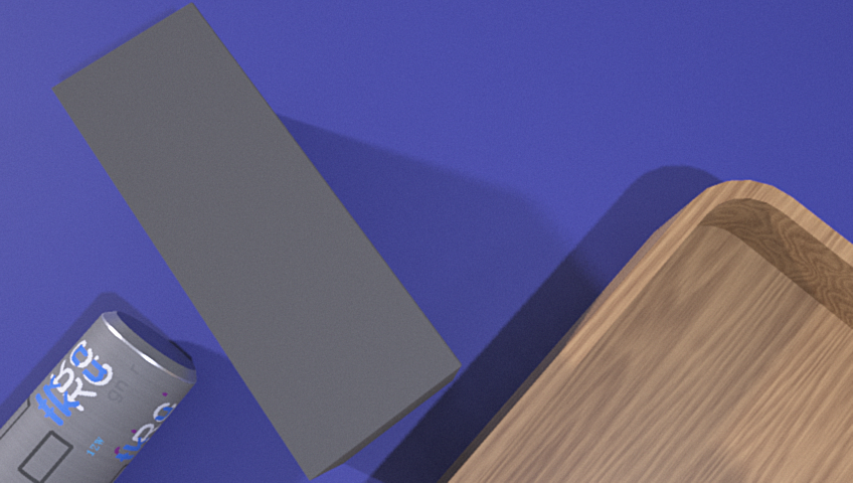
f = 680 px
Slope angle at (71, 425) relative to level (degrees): 12 degrees
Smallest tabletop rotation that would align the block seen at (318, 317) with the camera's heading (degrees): 36 degrees
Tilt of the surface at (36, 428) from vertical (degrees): 78 degrees
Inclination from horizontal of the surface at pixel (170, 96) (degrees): 0 degrees
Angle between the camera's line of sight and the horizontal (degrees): 75 degrees
